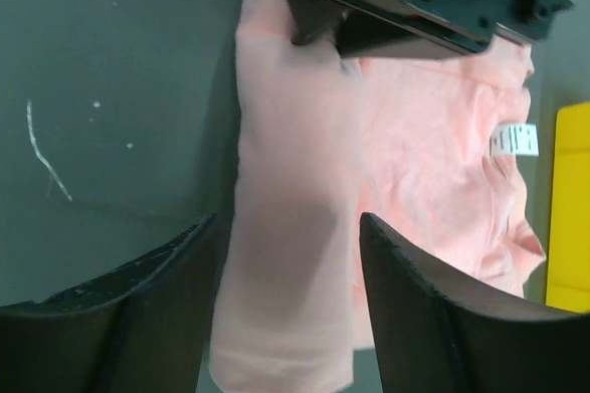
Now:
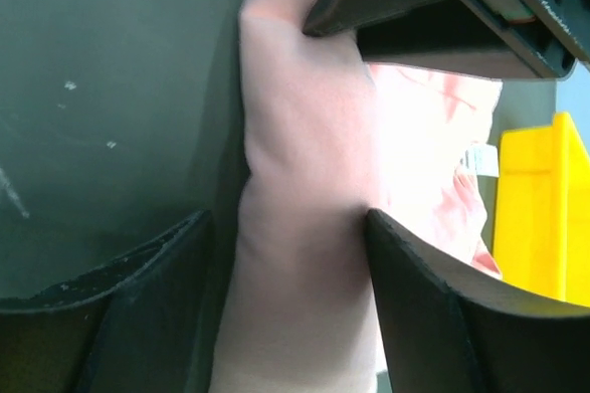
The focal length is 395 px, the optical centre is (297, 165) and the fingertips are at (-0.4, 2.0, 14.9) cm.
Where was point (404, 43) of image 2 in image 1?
[366, 39]
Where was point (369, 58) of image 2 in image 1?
[349, 55]
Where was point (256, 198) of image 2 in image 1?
[247, 191]
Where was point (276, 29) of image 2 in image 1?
[263, 41]
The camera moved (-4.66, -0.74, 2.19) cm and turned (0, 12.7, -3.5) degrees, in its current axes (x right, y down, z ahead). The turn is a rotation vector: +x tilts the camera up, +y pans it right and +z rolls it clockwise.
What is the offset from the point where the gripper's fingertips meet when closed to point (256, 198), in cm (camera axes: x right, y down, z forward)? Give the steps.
In image 1: (247, 191)
Lens distortion: small
Corrected for the turn = (247, 191) rotated by (0, -12.7, 3.5) degrees = (152, 186)
Parallax in x = 152 - 256 = -104 px
Pixels from centre = 152 - 297 = -145 px
Depth = (focal length × move right - pixels from centre × move ahead) / parallax = (395 × (-4.66) - (-145) × 2.19) / (-104) = (-1840.7 - (-317.55)) / (-104) = -1523.15 / (-104) = 14.6 cm
Right of the camera = (x - centre x) × depth / focal length = (256 - 297) × 14.6 / 395 = -1.5 cm
Down from the camera = (y - centre y) × depth / focal length = (198 - 165) × 14.6 / 395 = 1.2 cm
Offset = (right, down, depth) - fingertips = (-1.5, 1.2, 14.6) - (-0.4, 2.0, 14.9) = (-1.1, -0.8, -0.3) cm
Between the fingers? yes
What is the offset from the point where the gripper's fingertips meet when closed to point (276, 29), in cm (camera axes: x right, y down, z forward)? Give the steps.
In image 1: (263, 41)
Lens distortion: small
Corrected for the turn = (263, 41) rotated by (0, -12.7, 3.5) degrees = (180, 31)
Parallax in x = 180 - 276 = -96 px
Pixels from centre = 180 - 297 = -117 px
Depth = (focal length × move right - pixels from centre × move ahead) / parallax = (395 × (-4.66) - (-117) × 2.19) / (-96) = (-1840.7 - (-256.23)) / (-96) = -1584.47 / (-96) = 16.5 cm
Right of the camera = (x - centre x) × depth / focal length = (276 - 297) × 16.5 / 395 = -0.9 cm
Down from the camera = (y - centre y) × depth / focal length = (29 - 165) × 16.5 / 395 = -5.7 cm
Offset = (right, down, depth) - fingertips = (-0.9, -5.7, 16.5) - (-0.4, 2.0, 14.9) = (-0.5, -7.7, 1.6) cm
Between the fingers? no
